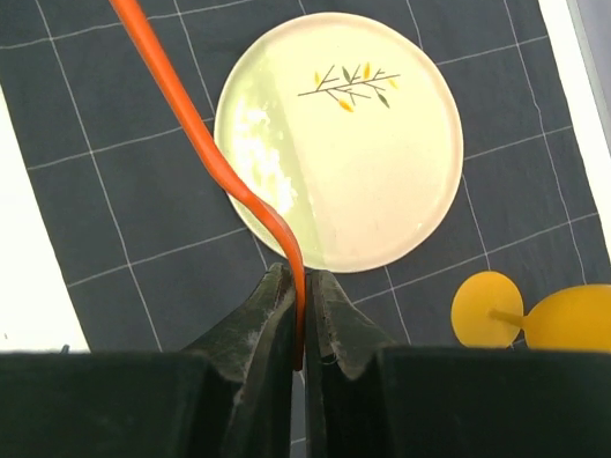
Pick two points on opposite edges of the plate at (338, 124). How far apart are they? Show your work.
Physical span ≈ 21.0 cm
Opposite edges: (270, 31), (424, 237)
Span in the image = √((424 − 270)² + (237 − 31)²) = 257 px
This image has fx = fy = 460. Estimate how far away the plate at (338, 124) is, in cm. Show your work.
Depth = focal length × physical span / span in the image = 460 × 21.0 / 257 = 37.6 cm
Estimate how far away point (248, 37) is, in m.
0.362
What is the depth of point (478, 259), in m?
0.407
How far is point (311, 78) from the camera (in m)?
0.368
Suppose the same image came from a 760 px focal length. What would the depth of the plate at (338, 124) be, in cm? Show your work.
Depth = focal length × physical span / span in the image = 760 × 21.0 / 257 = 62.1 cm
